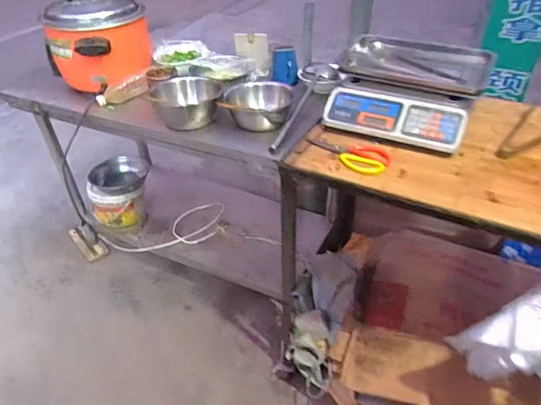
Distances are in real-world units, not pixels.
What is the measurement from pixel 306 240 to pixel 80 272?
96.3 cm

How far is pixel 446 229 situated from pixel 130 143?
64.81 inches

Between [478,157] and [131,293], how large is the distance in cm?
138.3

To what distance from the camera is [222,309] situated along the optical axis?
164.2cm

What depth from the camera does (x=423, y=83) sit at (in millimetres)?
953

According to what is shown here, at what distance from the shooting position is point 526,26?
130.4 centimetres

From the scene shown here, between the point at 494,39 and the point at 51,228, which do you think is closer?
the point at 494,39

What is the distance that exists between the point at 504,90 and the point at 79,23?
54.18 inches

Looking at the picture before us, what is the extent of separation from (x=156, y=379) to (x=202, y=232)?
0.552 m

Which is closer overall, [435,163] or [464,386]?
[435,163]

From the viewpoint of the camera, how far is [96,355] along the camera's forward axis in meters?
1.483

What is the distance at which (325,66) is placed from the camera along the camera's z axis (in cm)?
129.2

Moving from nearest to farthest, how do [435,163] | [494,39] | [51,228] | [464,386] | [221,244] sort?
[435,163], [464,386], [494,39], [221,244], [51,228]

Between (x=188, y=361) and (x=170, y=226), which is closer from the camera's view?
(x=188, y=361)

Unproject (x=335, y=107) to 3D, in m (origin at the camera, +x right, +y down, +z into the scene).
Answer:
(0.153, -0.225, 0.994)

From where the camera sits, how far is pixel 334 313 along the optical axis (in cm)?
136.6

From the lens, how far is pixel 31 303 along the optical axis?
165.7 cm

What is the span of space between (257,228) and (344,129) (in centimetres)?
86.2

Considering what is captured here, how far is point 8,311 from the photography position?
1641 mm

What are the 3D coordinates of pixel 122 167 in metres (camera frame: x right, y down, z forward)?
(-0.593, -0.140, 1.685)

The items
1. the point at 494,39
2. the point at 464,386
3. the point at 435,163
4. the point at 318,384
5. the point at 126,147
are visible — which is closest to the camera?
the point at 435,163

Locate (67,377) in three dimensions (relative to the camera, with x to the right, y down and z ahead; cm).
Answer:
(-69.0, 59.6, 142.9)

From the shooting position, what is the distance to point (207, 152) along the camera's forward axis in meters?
1.153
